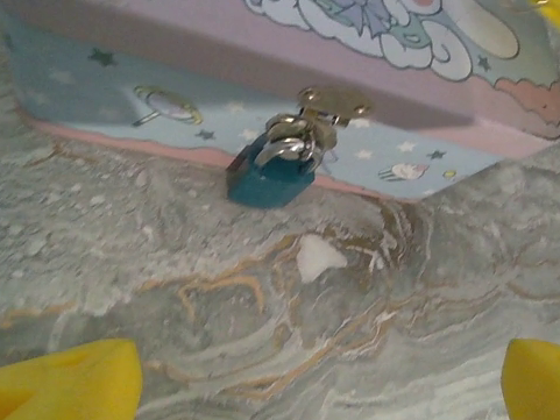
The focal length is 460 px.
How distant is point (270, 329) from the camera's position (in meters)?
0.164

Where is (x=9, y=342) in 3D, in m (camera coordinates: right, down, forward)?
(-0.075, 0.037, 0.132)

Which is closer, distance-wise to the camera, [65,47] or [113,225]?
[65,47]

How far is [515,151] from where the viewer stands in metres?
0.153

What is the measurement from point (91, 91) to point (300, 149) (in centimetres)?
6.2

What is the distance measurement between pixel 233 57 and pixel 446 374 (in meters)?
0.156

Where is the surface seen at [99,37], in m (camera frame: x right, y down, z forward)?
(-0.041, -0.039, 0.104)

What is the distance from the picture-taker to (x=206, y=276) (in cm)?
16.0

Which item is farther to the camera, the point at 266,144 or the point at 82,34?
the point at 266,144

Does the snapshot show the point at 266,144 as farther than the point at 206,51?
Yes

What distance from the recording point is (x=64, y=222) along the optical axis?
14.6cm

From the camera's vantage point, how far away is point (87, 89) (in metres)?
0.126

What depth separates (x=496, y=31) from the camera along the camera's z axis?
15.0cm

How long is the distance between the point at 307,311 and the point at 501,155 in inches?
3.54

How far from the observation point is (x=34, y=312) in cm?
13.6

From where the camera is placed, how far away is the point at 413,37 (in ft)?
0.430

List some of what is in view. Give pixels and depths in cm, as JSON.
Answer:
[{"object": "small blue padlock", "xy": [270, 173], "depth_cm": 15.2}, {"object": "hasp", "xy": [332, 99], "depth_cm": 12.4}]

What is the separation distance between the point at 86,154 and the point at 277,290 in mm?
81
